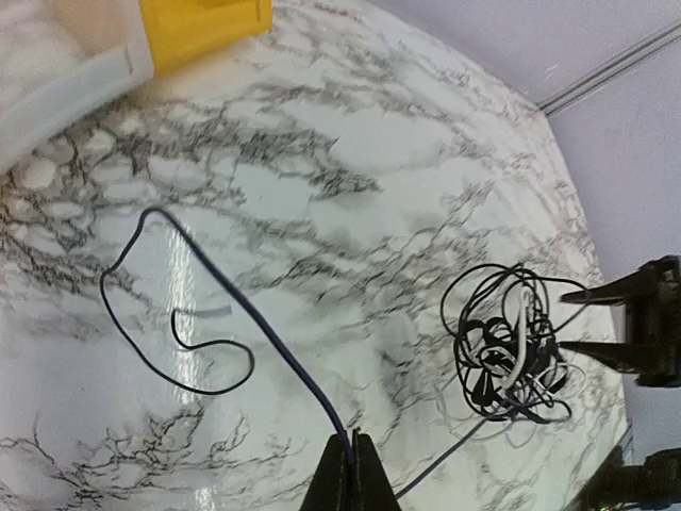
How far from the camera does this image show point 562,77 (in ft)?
1.986

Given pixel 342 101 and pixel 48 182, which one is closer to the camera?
pixel 48 182

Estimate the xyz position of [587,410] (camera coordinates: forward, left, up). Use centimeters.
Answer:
(41.9, -35.6, -21.8)

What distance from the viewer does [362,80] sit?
35.2 cm

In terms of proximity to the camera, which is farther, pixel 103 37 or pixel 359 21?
pixel 359 21

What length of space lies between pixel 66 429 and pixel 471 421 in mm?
301

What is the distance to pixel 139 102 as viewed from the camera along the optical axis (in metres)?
0.209

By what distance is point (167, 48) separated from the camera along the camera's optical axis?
0.181 m

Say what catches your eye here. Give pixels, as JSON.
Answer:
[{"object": "loose cable", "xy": [241, 296]}]

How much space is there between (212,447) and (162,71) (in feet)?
0.753

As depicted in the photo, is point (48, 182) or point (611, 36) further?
point (611, 36)

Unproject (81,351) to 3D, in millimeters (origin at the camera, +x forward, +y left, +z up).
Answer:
(150, 140, -47)

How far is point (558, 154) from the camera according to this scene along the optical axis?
671 mm

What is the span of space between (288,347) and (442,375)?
0.136 meters

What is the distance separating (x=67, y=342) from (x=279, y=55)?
11.56 inches

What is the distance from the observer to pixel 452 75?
0.491 m

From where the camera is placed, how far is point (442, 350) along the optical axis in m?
0.288

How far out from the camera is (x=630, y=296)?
0.678ft
